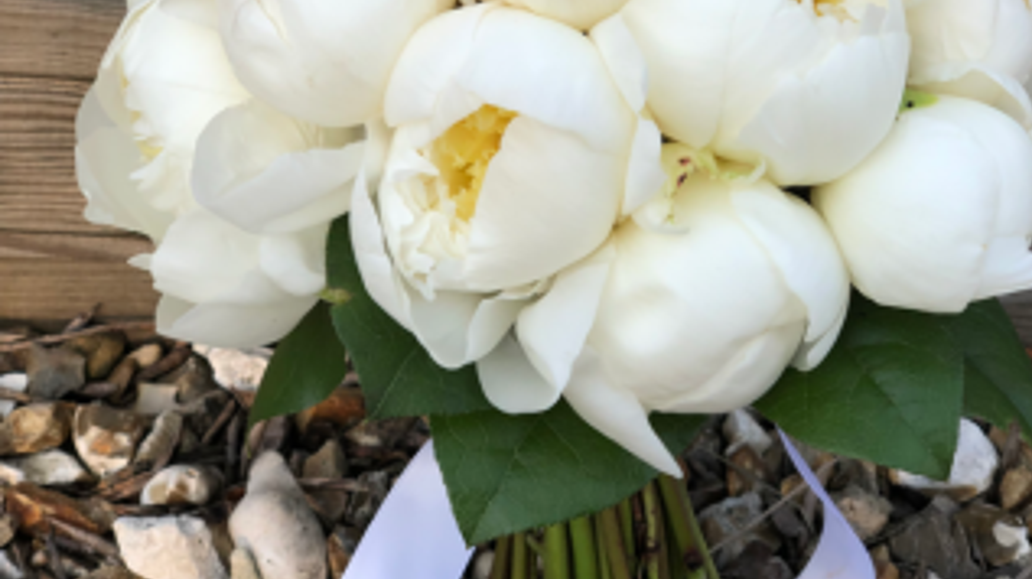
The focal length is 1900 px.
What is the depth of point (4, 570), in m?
0.716
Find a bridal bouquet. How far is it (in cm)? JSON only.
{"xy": [597, 86], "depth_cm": 45.3}
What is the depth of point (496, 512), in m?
0.496
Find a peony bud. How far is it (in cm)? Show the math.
Pixel: (704, 304)
Opposite edges: (594, 424), (802, 203)
Size in pixels = √((802 − 594)² + (424 − 203)²) = 303 px
True size ≈ 7.5 cm
Depth = focal length × true size ÷ size in pixels = 1900 × 7.5 ÷ 303 = 47.0 cm
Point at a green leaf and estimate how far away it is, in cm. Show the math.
Pixel: (538, 466)
Opposite edges: (444, 479), (698, 430)
Size in pixels = √((698 − 444)² + (479 − 430)²) = 259 px
True size ≈ 6.9 cm
Depth = focal length × true size ÷ size in pixels = 1900 × 6.9 ÷ 259 = 50.6 cm
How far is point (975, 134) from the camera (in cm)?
47.5
